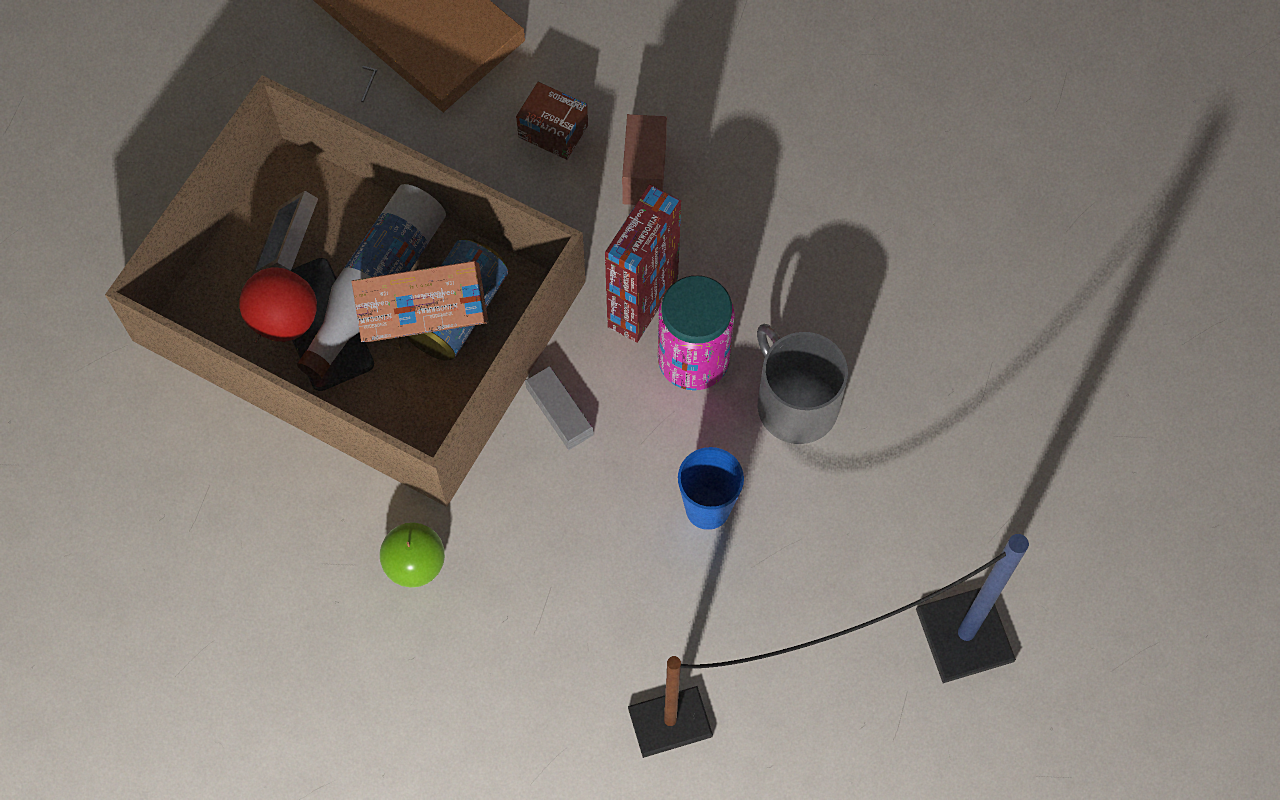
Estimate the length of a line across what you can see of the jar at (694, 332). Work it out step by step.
True span ≈ 7.6 cm
Endpoints: (658, 332), (732, 332)
Span in the image = 732 - 658 = 74 px
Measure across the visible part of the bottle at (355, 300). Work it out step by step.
True span ≈ 23.7 cm
Endpoints: (306, 374), (427, 194)
Span in the image = √((427 - 306)² + (374 - 194)²) = 217 px
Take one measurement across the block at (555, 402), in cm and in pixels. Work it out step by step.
True span ≈ 9.1 cm
Endpoints: (536, 373), (582, 441)
Span in the image = √((582 - 536)² + (441 - 373)²) = 82 px
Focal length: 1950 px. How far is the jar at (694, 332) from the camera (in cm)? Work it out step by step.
Depth = focal length × true span / span in the image = 1950 × 7.6 / 74 = 200.3 cm
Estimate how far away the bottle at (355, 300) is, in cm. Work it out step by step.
Depth = focal length × true span / span in the image = 1950 × 23.7 / 217 = 213.0 cm
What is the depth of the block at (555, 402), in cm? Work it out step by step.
Depth = focal length × true span / span in the image = 1950 × 9.1 / 82 = 216.4 cm
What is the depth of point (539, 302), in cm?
202.3
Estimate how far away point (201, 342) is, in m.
2.006
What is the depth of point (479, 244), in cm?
210.4
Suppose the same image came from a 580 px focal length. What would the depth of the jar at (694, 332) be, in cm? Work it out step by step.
Depth = focal length × true span / span in the image = 580 × 7.6 / 74 = 59.6 cm
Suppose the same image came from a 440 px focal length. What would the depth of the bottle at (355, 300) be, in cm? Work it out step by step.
Depth = focal length × true span / span in the image = 440 × 23.7 / 217 = 48.1 cm
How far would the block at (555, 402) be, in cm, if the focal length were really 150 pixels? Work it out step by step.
Depth = focal length × true span / span in the image = 150 × 9.1 / 82 = 16.6 cm
